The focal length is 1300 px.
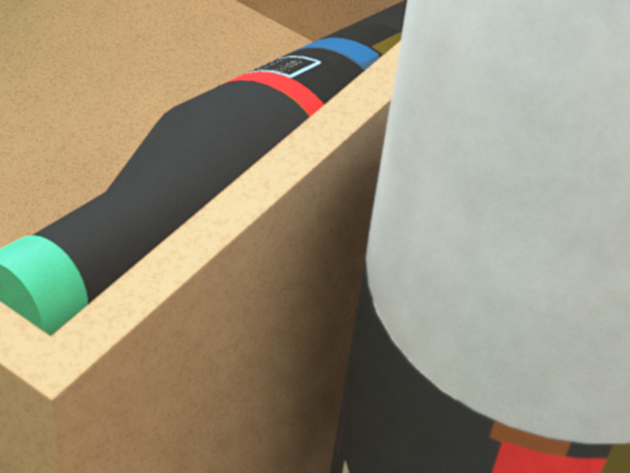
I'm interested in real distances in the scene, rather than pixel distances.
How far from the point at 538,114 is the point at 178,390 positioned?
0.112 meters

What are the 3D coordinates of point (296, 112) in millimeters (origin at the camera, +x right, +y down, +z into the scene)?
(-6, -39, 412)

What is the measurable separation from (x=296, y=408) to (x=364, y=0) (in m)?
0.239

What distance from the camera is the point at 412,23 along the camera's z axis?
228 mm

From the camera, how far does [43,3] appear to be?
1.893 feet

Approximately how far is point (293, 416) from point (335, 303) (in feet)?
0.124

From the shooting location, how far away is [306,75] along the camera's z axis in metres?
0.429

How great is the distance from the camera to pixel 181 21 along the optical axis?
0.577 meters

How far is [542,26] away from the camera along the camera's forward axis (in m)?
0.201

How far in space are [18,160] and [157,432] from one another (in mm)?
253

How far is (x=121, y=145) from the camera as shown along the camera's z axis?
1.706ft

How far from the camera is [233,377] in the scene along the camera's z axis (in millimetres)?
302

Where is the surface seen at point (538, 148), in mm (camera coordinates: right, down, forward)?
(36, -14, 208)

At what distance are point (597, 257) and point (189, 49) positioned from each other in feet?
1.215

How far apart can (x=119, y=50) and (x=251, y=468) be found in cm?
26.5

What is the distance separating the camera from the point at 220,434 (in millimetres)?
313

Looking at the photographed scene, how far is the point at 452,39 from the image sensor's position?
0.696 ft

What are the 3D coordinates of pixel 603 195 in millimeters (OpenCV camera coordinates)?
(46, -7, 208)
